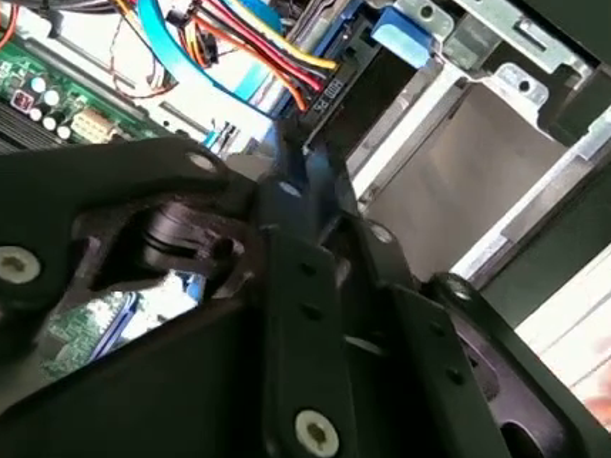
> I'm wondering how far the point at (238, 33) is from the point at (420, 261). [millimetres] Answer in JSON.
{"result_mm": 142}
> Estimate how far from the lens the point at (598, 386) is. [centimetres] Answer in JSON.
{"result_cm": 42}
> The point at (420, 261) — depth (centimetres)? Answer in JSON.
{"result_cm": 26}
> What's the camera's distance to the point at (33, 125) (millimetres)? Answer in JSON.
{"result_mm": 308}
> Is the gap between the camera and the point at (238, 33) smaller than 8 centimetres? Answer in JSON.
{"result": false}
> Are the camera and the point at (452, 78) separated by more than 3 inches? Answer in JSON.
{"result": true}
